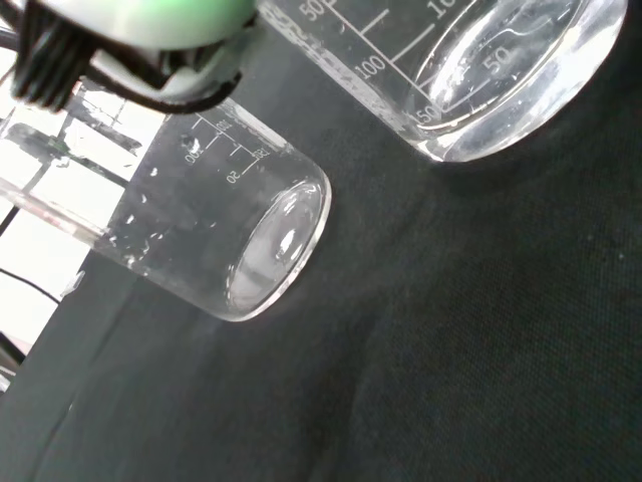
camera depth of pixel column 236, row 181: 18.3 cm
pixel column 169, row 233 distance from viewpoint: 18.3 cm
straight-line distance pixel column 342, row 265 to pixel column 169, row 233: 5.4 cm
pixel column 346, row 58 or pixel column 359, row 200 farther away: pixel column 359, row 200
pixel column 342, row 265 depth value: 16.9 cm
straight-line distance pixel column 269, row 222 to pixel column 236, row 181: 1.6 cm
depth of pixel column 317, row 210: 19.2 cm
